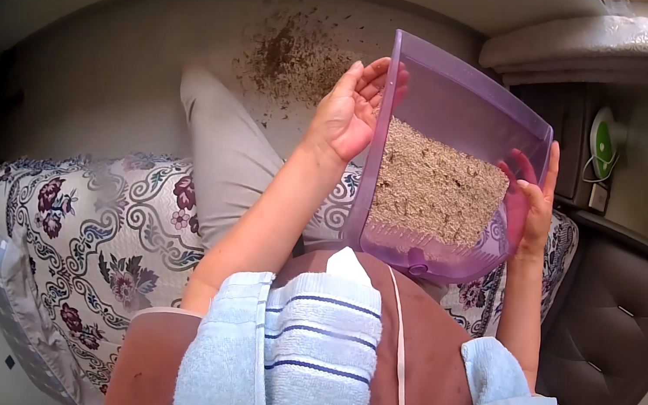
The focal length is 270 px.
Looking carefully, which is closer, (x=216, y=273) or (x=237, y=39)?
(x=216, y=273)

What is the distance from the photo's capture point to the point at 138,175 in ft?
1.430

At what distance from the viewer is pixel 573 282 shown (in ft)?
2.130

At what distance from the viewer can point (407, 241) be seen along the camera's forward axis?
0.335 meters

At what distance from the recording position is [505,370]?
0.477 ft

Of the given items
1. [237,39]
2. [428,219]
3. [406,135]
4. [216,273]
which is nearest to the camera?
[216,273]

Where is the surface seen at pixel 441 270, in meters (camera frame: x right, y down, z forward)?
(0.161, 0.091, 0.333)

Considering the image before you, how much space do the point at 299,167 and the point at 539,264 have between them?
0.332m

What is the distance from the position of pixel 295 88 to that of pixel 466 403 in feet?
2.877

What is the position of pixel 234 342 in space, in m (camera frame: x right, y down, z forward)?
(-0.059, 0.090, 0.151)

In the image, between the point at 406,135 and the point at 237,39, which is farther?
the point at 237,39

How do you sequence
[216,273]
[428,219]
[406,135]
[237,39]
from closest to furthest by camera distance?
[216,273], [406,135], [428,219], [237,39]

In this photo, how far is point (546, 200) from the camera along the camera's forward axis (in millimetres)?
263

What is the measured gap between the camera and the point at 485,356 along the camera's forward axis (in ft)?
0.522

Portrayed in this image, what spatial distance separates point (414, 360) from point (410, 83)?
27.6 centimetres

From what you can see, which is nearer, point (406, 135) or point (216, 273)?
point (216, 273)

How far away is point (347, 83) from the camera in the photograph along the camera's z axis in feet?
0.896

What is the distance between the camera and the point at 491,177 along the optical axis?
313mm

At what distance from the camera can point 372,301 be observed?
0.541 ft

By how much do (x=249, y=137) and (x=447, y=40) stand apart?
0.870 m

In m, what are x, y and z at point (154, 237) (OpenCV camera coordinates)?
(-0.312, 0.060, 0.421)

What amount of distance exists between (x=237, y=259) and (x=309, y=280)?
10.9cm

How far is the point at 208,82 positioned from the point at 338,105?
1.193ft
